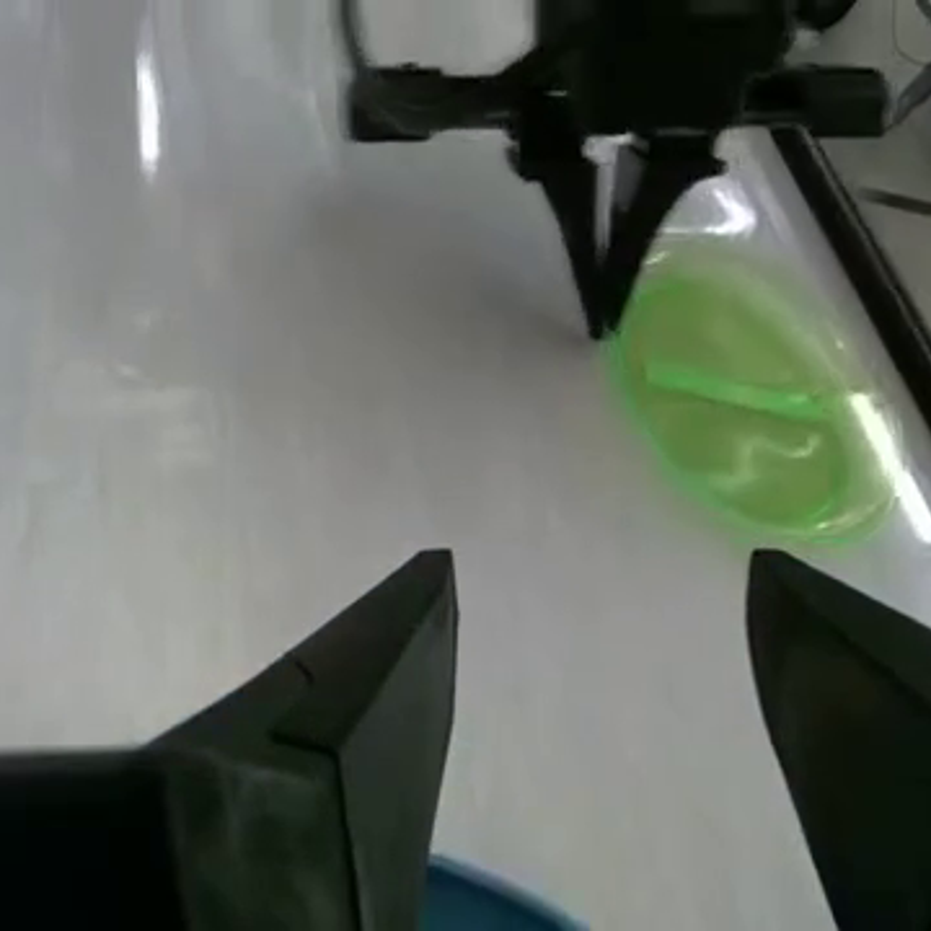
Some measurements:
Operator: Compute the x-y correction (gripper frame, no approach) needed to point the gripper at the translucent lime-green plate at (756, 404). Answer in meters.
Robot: Right: 0.090 meters / down: 0.050 meters
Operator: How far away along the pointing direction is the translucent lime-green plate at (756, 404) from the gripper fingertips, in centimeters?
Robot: 26.5 centimeters
